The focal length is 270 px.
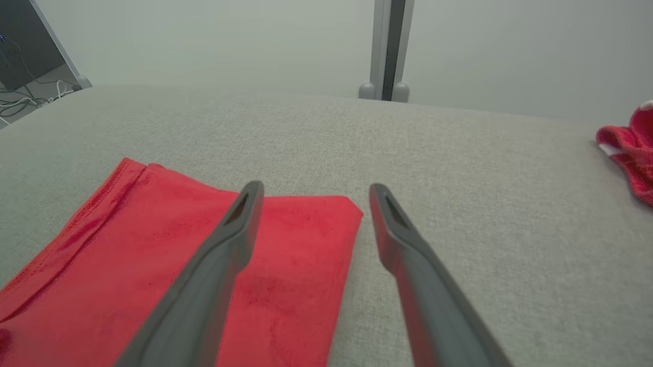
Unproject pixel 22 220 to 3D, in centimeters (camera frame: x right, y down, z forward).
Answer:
(-28.1, 3.5, 22.8)

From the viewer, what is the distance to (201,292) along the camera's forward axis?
6.3 cm

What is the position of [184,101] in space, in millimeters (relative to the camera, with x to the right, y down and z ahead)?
(-216, -125, 398)

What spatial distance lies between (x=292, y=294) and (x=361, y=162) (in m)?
0.150

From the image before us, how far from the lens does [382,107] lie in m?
0.367

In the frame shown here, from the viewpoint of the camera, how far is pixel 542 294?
17.0cm

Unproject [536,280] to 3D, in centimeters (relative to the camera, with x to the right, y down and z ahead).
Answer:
(13.6, 6.3, 17.6)

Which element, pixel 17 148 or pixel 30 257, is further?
pixel 17 148

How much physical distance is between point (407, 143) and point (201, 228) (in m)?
0.214

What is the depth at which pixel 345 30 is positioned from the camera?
23.85 inches

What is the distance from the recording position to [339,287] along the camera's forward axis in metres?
0.155

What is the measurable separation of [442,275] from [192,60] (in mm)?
889

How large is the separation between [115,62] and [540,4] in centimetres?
114.7

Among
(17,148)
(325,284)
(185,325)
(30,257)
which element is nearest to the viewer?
(185,325)

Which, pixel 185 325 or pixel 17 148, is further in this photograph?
pixel 17 148

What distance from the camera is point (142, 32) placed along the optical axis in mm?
733

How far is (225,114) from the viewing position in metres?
0.356

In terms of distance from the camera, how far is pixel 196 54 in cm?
74.2

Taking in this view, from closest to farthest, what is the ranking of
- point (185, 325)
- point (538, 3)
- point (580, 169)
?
1. point (185, 325)
2. point (580, 169)
3. point (538, 3)

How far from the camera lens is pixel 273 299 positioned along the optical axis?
147 mm

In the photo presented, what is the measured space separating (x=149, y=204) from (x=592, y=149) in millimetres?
425

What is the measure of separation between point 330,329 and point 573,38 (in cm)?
71.0

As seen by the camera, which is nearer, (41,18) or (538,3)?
(538,3)
